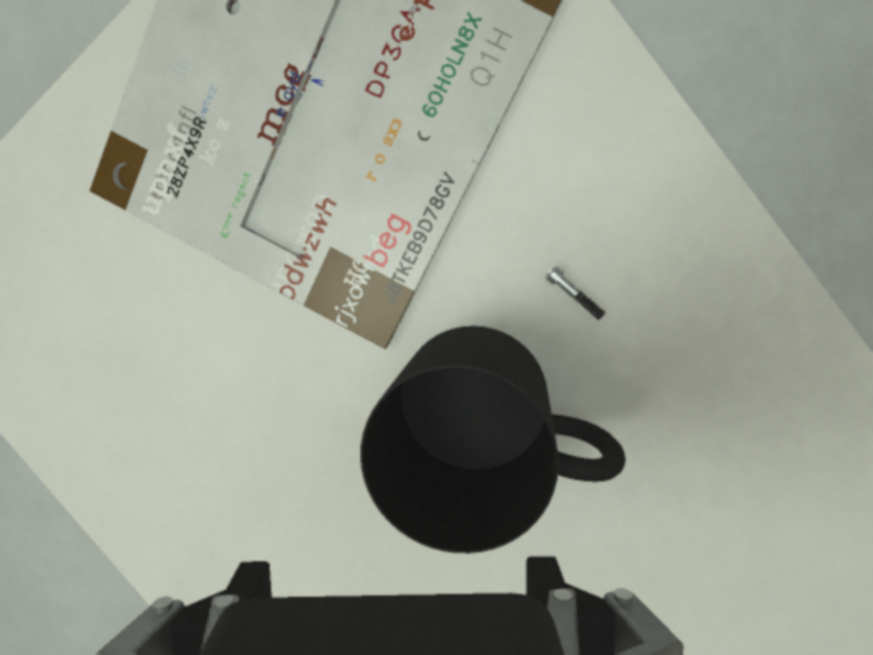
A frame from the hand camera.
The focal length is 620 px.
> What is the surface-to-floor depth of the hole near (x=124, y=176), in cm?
0.4 centimetres.
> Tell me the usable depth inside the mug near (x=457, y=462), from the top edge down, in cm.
8.3 centimetres.
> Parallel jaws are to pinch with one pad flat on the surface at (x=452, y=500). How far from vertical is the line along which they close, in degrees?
90°.
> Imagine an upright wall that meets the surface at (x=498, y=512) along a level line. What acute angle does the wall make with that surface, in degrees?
0°.
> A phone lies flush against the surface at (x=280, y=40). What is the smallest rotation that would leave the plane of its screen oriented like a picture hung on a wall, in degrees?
90°.
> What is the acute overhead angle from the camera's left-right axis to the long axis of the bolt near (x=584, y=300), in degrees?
40°.
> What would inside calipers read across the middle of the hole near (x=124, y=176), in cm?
1.4 centimetres.
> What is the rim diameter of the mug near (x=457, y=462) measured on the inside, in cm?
7.8 centimetres.
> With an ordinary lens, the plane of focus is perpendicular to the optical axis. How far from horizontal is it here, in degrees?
13°.
